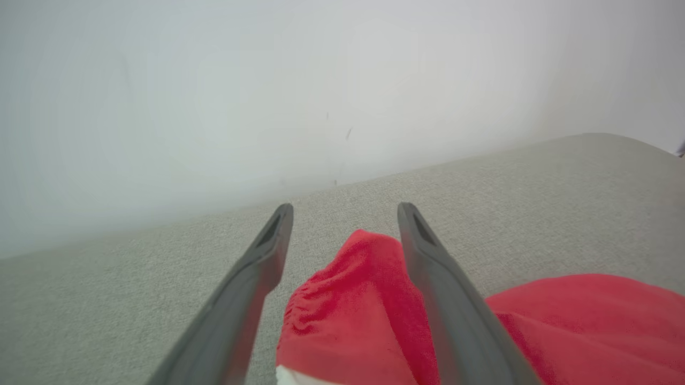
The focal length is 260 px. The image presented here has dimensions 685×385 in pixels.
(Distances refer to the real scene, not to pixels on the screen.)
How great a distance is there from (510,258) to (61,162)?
551 millimetres

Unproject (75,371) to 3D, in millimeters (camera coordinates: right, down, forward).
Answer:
(-161, 102, 144)

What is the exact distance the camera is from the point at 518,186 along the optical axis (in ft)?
0.982

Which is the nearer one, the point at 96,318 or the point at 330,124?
the point at 96,318

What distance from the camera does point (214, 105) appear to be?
1.175 ft

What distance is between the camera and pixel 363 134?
454mm

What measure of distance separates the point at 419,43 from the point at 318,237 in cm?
34.7

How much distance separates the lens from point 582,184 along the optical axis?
300 millimetres

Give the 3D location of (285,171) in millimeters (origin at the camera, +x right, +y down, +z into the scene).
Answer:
(-99, -55, 451)

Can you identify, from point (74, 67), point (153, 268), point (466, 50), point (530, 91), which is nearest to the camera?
point (153, 268)

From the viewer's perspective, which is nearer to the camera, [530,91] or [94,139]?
[94,139]

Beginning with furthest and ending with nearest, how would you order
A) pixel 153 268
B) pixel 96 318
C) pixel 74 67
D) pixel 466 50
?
pixel 466 50
pixel 74 67
pixel 153 268
pixel 96 318

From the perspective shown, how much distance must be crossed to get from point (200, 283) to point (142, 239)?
3.52 inches

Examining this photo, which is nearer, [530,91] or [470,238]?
[470,238]

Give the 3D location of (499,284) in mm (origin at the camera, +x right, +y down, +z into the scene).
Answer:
(119, 62, 193)

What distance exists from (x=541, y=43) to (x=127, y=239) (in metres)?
0.682

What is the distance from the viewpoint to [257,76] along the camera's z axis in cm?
35.3

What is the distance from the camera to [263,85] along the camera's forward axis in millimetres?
362

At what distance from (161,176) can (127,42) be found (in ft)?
0.593

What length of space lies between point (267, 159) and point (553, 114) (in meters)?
0.620

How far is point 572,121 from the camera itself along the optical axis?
0.593 metres

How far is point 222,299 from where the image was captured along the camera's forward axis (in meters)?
0.066

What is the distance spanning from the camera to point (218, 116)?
36.8 centimetres
